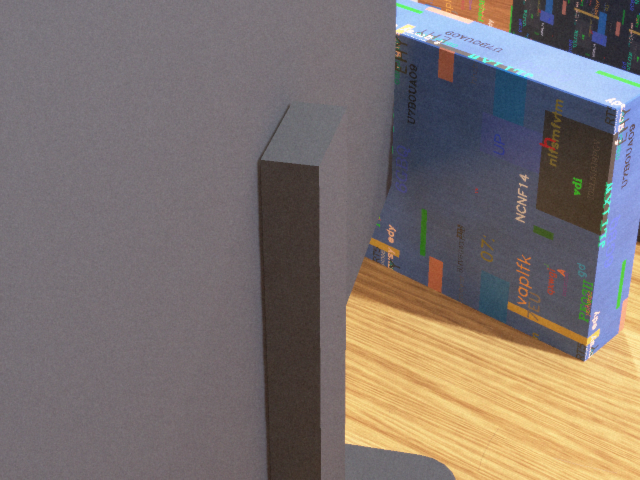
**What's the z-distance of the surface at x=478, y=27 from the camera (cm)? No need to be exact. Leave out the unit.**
89

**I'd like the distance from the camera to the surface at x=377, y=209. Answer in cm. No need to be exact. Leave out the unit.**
89

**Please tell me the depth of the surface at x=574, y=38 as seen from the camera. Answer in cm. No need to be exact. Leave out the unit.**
99

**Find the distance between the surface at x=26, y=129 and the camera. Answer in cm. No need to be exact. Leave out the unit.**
33

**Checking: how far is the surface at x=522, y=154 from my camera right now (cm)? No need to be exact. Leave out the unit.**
85

